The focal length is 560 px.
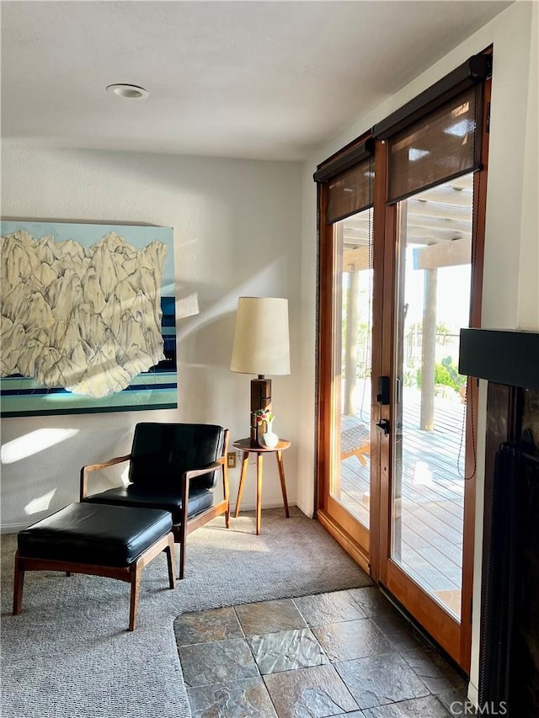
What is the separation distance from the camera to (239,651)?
2443 mm

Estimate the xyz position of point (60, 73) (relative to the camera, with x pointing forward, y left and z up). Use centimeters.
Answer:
(246, 91, 125)

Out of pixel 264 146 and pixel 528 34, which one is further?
pixel 264 146

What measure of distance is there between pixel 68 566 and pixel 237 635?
862 millimetres

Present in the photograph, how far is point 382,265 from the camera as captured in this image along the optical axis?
9.44 feet

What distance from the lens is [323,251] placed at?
375 cm

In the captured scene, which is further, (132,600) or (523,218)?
(132,600)

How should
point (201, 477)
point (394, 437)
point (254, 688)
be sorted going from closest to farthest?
point (254, 688), point (394, 437), point (201, 477)

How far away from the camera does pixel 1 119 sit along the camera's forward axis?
3.10 m

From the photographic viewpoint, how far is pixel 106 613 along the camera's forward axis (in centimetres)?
274

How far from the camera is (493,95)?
1.98 m

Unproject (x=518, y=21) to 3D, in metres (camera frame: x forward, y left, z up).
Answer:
(1.86, -0.82, 1.11)

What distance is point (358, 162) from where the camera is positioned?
3.17 m

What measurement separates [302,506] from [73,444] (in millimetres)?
1676

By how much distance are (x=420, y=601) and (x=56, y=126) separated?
125 inches

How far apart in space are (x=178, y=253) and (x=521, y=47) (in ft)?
8.36

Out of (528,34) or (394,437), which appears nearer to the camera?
(528,34)

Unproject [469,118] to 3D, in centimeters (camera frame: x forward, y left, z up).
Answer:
(214, -76, 91)

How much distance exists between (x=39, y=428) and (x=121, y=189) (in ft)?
5.54

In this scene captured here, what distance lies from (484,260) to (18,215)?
9.68 ft

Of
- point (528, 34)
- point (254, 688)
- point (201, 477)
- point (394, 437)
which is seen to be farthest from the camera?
point (201, 477)

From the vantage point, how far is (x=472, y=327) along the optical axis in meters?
2.13

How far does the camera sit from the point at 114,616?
2711 millimetres
